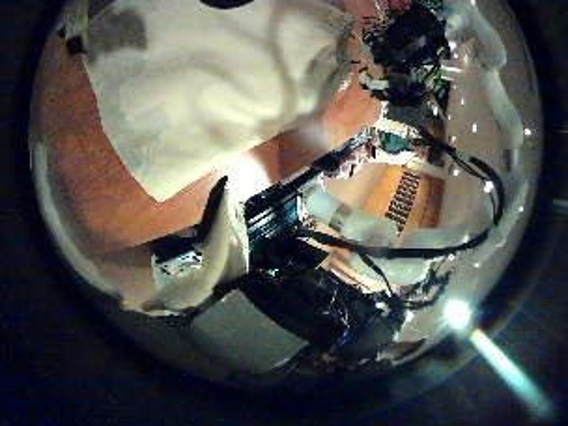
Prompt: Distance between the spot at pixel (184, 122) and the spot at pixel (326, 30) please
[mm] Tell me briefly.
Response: Around 262 millimeters.

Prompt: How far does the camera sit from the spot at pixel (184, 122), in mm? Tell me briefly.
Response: Estimated at 111 millimeters.

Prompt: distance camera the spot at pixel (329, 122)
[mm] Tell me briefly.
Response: 292 millimeters or so.

